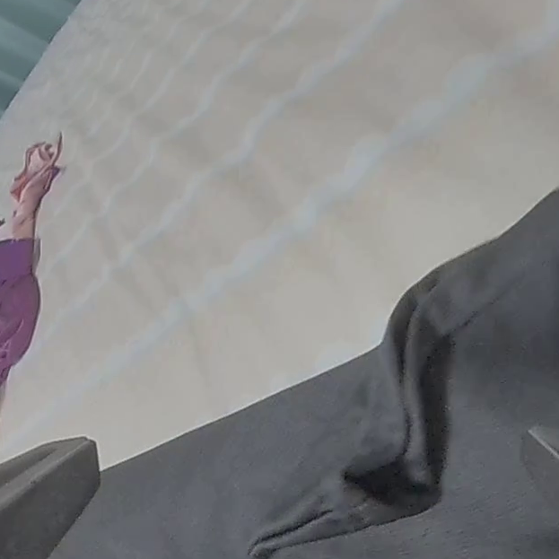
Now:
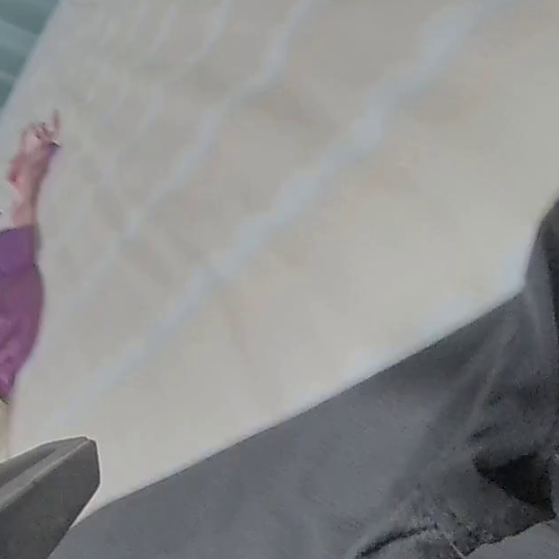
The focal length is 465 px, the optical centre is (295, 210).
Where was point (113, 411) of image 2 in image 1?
[99, 406]
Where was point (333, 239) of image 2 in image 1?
[271, 295]
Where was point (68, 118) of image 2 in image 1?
[71, 145]
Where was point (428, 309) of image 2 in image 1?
[324, 352]
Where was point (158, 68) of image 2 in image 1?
[156, 123]
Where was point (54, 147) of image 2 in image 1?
[56, 170]
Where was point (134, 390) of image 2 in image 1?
[116, 391]
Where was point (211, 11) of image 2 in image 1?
[203, 84]
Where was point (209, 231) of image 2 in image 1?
[186, 273]
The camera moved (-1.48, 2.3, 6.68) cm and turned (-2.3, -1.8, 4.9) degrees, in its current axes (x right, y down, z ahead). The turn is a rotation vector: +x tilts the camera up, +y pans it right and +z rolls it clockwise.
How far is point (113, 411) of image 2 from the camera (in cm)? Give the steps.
In image 1: (99, 406)
Lens distortion: too large to triangulate
Depth by eye ~ 24.6 cm
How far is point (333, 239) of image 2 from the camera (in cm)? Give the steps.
In image 1: (271, 295)
Lens distortion: small
Corrected for the turn = (271, 295) rotated by (2.3, 1.8, -4.9) degrees = (292, 277)
Disparity in x = 292 - 333 = -41 px
Pixels from centre = 292 - 295 = -3 px
Depth = (focal length * move right - pixels from centre * move ahead) / disparity = (465 * (-1.48) - (-3) * 6.68) / (-41) = (-688.2 - (-20.04)) / (-41) = -668.16 / (-41) = 16.3 cm
